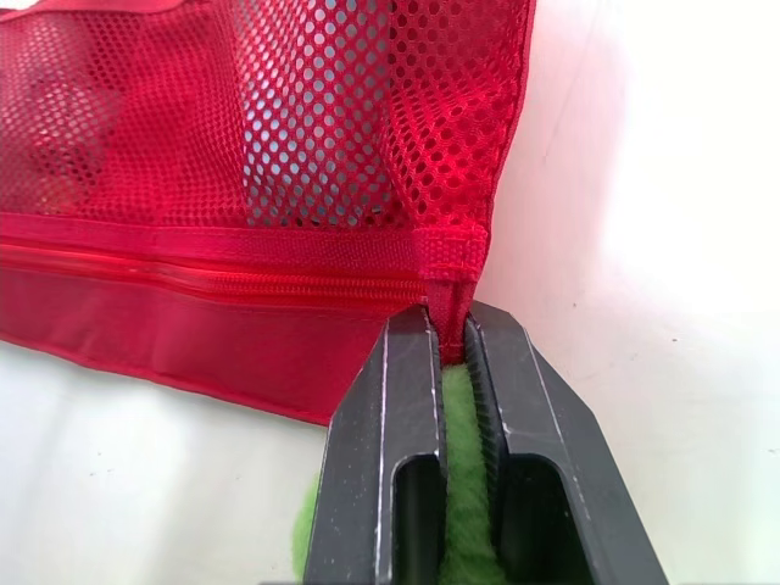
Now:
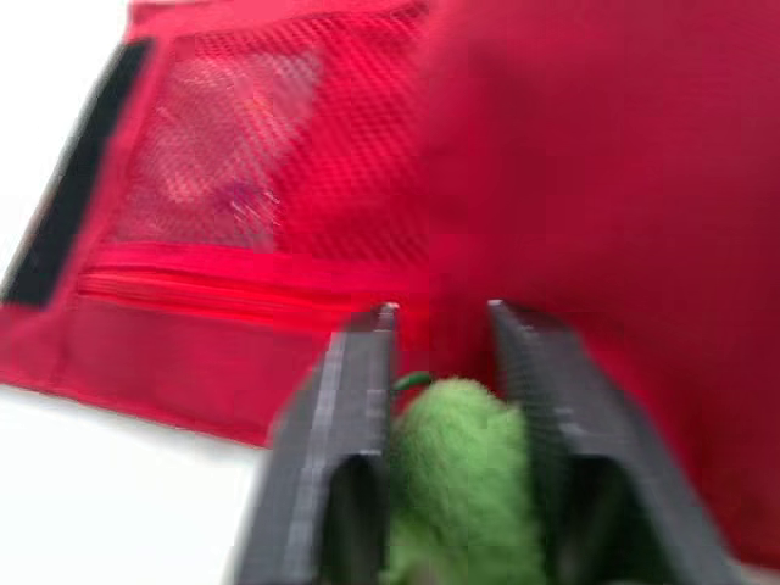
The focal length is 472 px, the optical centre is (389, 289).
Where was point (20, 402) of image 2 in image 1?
out of view
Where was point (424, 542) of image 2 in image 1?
out of view
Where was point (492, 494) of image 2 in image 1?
moved
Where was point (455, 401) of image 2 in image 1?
moved
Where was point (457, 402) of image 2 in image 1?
moved
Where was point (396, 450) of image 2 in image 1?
on the gripper
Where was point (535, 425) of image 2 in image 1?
on the gripper
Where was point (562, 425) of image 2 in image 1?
on the gripper
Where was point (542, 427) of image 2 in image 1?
on the gripper
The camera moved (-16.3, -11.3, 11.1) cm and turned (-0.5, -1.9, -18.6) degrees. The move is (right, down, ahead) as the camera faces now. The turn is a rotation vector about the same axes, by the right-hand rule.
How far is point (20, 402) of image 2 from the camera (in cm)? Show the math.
In image 1: out of view, so can't triangulate
Depth by eye ≈ 16.2 cm
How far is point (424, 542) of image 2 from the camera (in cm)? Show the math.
In image 1: out of view, so can't triangulate
Depth by eye ≈ 6.8 cm
